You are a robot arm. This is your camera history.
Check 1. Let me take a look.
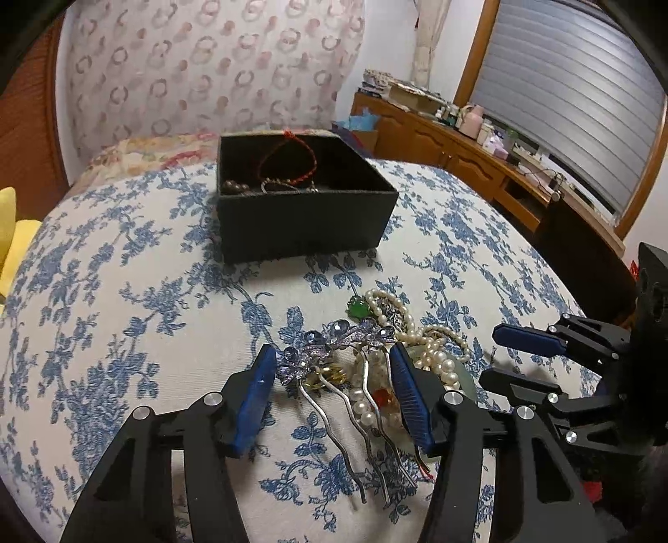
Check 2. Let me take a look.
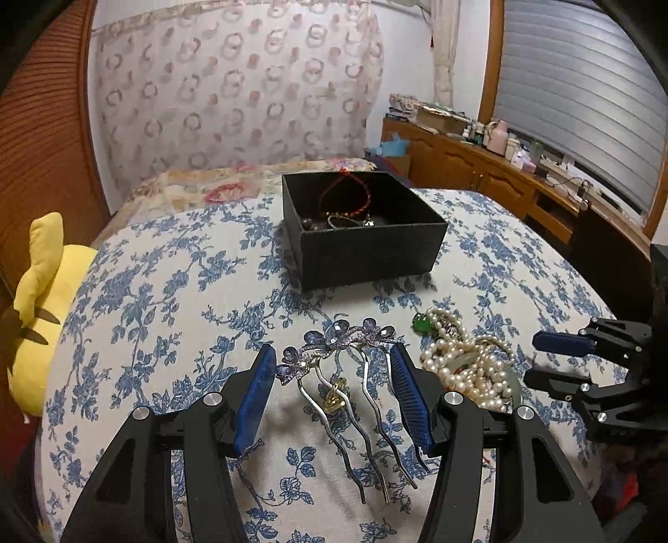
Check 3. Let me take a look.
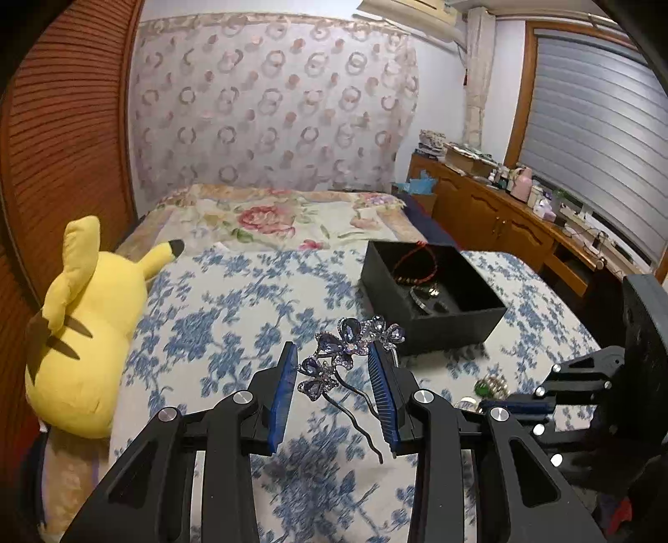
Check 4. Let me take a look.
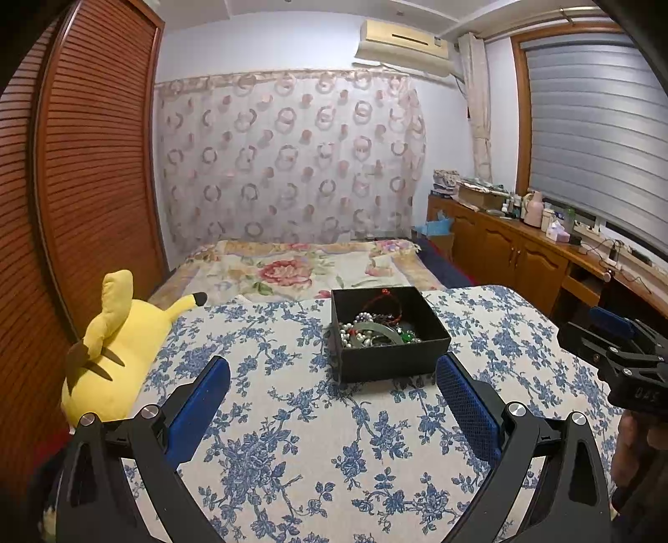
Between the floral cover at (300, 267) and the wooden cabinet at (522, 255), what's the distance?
Somewhere around 51.2 inches.
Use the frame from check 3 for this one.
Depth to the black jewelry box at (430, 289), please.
I'd estimate 12.9 inches.
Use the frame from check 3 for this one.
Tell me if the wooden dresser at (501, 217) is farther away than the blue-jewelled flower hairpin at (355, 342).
Yes
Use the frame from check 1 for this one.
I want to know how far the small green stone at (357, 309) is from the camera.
Roughly 6.6 inches from the viewpoint.
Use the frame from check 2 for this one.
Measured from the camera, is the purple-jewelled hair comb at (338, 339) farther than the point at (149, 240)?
No
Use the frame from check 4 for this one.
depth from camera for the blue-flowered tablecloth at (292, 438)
Close to 8.6 inches.
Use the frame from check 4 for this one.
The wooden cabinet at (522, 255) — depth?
Its depth is about 48.8 inches.
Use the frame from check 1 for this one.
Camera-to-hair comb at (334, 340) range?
I'd estimate 5.4 inches.
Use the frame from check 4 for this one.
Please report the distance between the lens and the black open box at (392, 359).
About 10.7 inches from the camera.
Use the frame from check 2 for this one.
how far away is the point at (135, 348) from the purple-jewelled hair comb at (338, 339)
roughly 6.3 inches
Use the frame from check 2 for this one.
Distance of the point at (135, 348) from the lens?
I'd estimate 6.0 inches.
